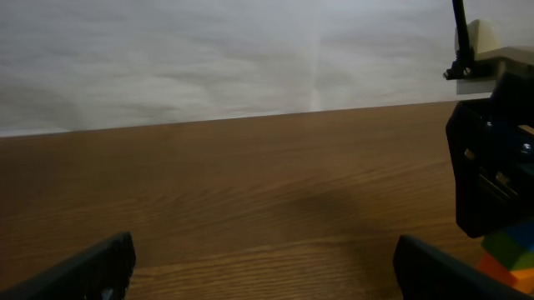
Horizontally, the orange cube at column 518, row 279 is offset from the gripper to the right.
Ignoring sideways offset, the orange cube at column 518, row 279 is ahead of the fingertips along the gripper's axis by eight centimetres.
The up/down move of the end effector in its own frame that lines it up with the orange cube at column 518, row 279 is eleven centimetres down.
